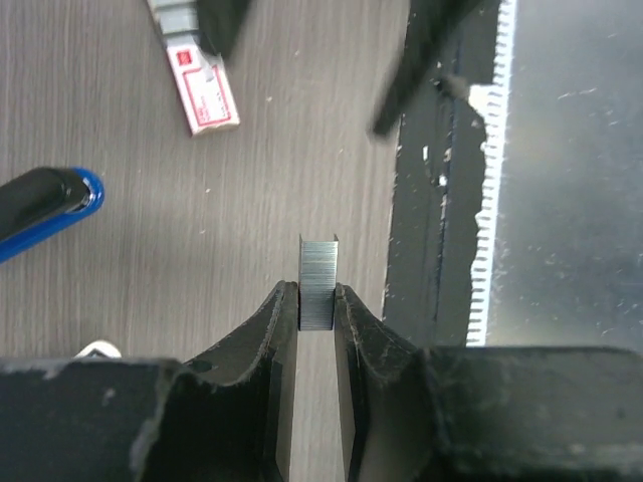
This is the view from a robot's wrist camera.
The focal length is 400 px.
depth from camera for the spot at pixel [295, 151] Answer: 0.349 metres.
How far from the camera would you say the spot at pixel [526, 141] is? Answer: 0.435 metres.
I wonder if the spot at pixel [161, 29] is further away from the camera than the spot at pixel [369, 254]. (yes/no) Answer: No.
